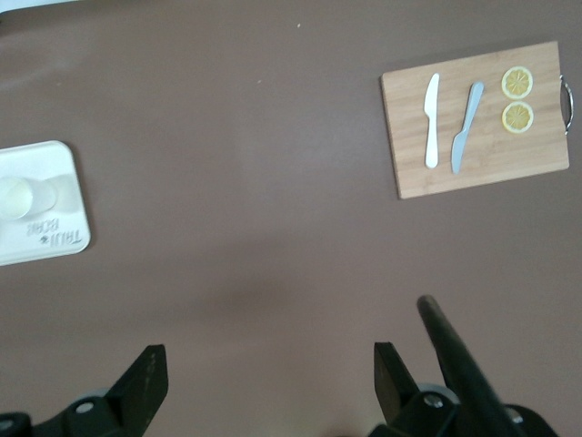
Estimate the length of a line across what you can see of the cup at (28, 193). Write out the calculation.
Physical size ≈ 7.1 cm
Edge pixels: (28, 178), (28, 216)
Apparent size = 216 - 178 = 38 px
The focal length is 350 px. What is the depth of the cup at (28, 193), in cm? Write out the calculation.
Distance from the camera = focal length * physical size / apparent size = 350 * 7.1 / 38 = 65.4 cm
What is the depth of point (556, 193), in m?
0.682
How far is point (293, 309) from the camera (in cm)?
71.2
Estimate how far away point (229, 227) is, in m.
0.694
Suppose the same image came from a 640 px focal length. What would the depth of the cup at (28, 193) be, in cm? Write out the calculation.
Distance from the camera = focal length * physical size / apparent size = 640 * 7.1 / 38 = 119.6 cm
